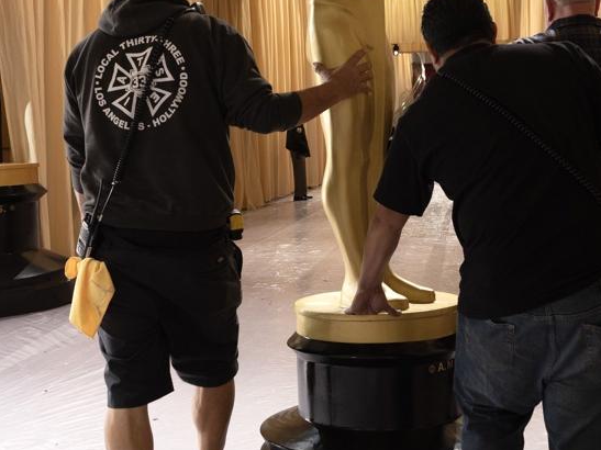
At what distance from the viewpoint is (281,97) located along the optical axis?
2211 mm

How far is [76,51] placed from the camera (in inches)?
91.5

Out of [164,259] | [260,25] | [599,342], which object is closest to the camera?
[599,342]

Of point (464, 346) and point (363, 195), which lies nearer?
point (464, 346)

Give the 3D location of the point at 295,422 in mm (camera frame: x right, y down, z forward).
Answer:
(-14, 559, 2676)

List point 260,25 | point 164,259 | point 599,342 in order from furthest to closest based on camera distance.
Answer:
point 260,25, point 164,259, point 599,342

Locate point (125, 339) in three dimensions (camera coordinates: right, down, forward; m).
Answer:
(-0.42, 0.28, 2.29)

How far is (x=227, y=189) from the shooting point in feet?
7.68

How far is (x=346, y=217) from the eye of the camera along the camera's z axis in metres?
2.60

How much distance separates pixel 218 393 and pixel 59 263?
3.64 m

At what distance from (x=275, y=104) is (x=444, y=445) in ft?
3.32

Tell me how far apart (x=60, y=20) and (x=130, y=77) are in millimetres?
5611

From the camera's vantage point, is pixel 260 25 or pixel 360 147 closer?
pixel 360 147

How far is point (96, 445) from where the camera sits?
3260 mm

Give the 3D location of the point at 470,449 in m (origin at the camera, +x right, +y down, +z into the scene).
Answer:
(0.35, 0.45, 1.89)

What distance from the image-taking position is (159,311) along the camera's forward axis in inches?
91.3

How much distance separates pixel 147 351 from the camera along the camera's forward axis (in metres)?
2.31

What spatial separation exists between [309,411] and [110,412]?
54cm

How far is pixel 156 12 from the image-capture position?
2.24 meters

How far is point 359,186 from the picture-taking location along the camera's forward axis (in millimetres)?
2568

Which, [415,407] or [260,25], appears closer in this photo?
[415,407]

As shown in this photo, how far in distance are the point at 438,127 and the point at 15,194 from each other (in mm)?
4397

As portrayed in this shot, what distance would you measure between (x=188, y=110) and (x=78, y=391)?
6.66 feet
